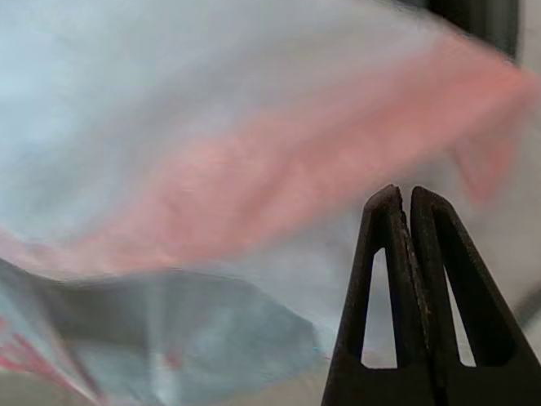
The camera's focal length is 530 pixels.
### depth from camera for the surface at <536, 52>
37 cm.

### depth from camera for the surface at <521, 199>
38 cm.

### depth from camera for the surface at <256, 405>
50 cm.

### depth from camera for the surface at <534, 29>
36 cm.

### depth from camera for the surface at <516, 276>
39 cm.

